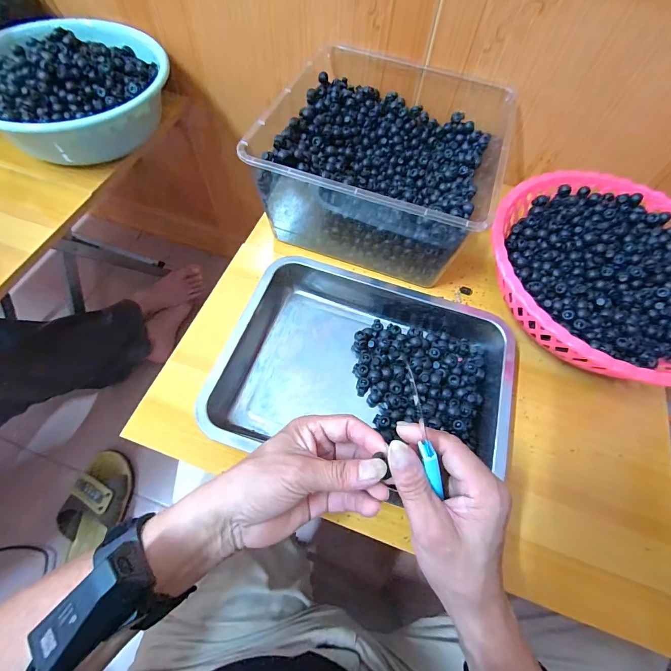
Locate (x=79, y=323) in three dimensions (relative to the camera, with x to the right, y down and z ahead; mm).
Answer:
(-565, -27, 775)

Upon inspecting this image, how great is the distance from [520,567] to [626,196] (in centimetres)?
48.5

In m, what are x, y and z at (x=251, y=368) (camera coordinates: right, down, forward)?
(-0.100, 0.040, 0.418)

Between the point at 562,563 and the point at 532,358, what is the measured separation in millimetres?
227

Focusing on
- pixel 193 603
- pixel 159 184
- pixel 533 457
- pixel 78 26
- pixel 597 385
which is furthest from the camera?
pixel 159 184

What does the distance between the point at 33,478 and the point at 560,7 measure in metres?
1.241

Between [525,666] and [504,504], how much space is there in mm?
102

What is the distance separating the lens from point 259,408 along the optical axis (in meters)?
0.399

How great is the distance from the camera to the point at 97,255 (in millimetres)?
748

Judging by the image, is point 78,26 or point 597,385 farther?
point 78,26

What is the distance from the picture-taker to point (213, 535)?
9.94 inches

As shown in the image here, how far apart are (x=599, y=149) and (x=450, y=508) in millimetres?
579

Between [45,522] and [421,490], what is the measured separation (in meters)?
0.917

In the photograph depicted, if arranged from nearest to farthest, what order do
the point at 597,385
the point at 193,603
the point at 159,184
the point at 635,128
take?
the point at 193,603 < the point at 597,385 < the point at 635,128 < the point at 159,184

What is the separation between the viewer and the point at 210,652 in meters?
0.338

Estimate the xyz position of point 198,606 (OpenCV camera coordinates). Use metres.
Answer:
(-0.136, 0.270, 0.349)

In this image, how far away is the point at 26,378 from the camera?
67.4 cm

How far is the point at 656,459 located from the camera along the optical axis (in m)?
0.397

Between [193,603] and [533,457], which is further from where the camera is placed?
[533,457]

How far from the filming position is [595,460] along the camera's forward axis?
0.401 m

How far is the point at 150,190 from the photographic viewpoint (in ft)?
3.521

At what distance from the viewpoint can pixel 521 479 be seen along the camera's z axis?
38.2 centimetres

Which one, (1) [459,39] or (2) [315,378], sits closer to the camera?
(2) [315,378]
